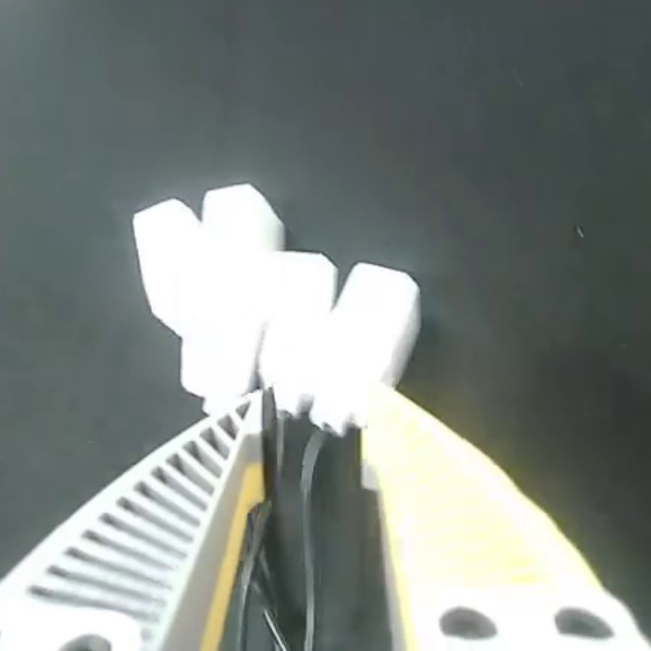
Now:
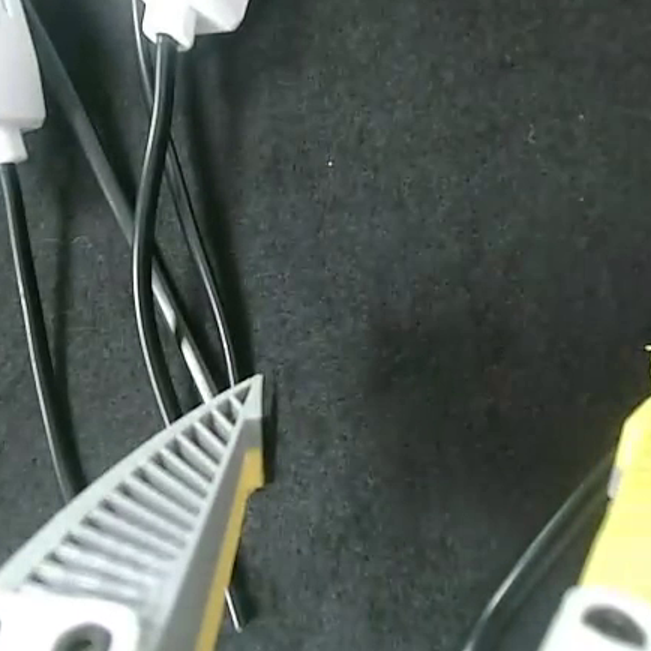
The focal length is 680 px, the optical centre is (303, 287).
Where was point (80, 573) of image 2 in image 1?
on the gripper
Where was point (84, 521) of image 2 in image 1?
on the gripper
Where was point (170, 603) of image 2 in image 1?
on the gripper
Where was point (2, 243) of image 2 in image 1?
hidden
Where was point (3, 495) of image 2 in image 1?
out of view
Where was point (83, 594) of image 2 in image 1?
on the gripper
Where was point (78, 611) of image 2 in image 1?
on the gripper
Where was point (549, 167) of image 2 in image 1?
hidden
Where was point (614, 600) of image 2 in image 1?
on the gripper
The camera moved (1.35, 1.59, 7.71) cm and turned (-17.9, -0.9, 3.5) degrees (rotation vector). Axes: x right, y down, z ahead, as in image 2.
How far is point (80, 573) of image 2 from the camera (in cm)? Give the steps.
Match in image 1: it moves with the camera, so can't triangulate
Depth by eye ≈ 8.3 cm
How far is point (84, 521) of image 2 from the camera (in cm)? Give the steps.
Match in image 1: it moves with the camera, so can't triangulate
Depth by eye ≈ 9.2 cm
